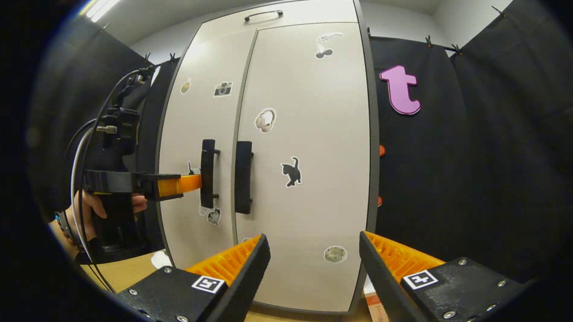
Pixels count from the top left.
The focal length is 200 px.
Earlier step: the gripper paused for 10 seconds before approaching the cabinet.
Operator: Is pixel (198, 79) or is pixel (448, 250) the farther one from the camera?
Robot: pixel (448, 250)
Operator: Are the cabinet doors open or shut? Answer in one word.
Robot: Shut
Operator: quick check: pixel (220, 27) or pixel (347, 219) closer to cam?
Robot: pixel (347, 219)
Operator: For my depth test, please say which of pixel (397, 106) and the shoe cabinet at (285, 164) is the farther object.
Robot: pixel (397, 106)
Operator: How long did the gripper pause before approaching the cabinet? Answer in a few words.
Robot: 10 seconds
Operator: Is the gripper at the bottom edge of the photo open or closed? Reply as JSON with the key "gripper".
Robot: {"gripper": "open"}
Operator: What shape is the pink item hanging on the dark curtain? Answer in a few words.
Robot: A lowercase letter t
